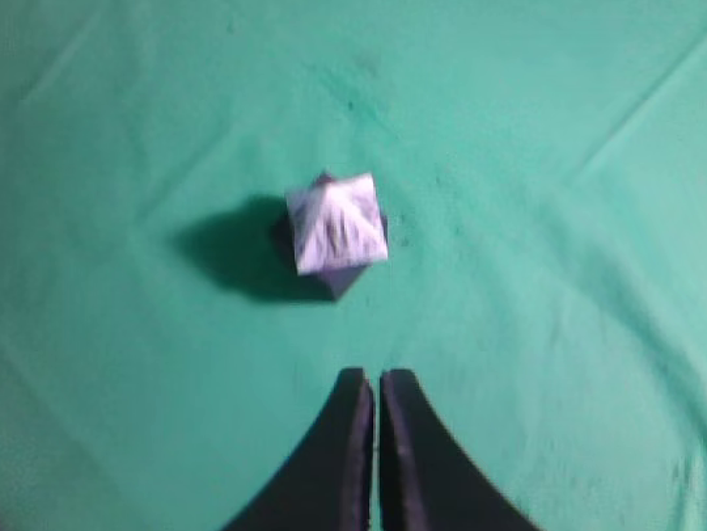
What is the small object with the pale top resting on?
It is resting on a green cloth.
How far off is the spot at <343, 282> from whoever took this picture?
The depth at the spot at <343, 282> is 45.4 centimetres.
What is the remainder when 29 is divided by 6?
The remainder is 5.
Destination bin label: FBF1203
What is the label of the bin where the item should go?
The destination bin label is FBF1203.
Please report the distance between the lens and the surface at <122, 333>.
From the lens, the surface at <122, 333> is about 47.8 centimetres away.
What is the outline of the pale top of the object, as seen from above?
Roughly square
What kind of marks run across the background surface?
Creases and wrinkles
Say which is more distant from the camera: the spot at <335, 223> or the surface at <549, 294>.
Seen from the camera, of the spot at <335, 223> and the surface at <549, 294> the further one is the surface at <549, 294>.
